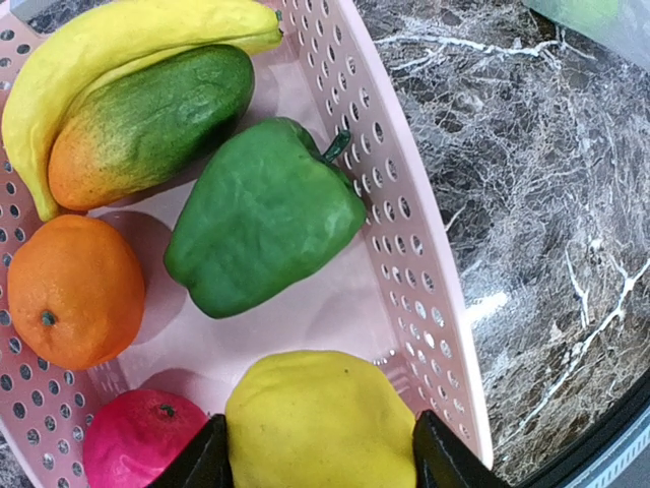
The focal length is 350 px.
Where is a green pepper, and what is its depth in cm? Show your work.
Location: (271, 210)
Edges: (224, 143), (302, 279)
Size in pixels = sqrt((302 - 224)**2 + (279 - 143)**2) = 157 px
Actual size ~ 5.9 cm
Distance = focal length * actual size / size in pixels = 350 * 5.9 / 157 = 13.2 cm
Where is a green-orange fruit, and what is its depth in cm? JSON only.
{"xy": [138, 129], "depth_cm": 13.0}
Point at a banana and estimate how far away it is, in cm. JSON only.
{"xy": [116, 40], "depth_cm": 11.8}
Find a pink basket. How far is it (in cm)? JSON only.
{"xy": [384, 304], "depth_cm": 19.6}
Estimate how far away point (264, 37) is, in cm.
15.2
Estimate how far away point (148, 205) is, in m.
0.181
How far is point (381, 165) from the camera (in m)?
0.132
